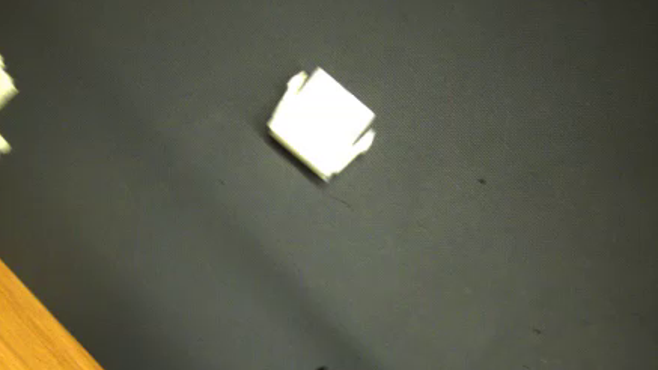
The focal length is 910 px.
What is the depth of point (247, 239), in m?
0.26
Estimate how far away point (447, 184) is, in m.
0.26
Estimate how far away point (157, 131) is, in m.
0.27
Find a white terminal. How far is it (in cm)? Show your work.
Position in the image: (321, 122)
Edges: (286, 93), (357, 154)
Size in pixels = √((357 − 286)² + (154 − 93)²) = 94 px
Physical size ≈ 2.7 cm
Distance = focal length × physical size / size in pixels = 910 × 2.7 / 94 = 26.1 cm
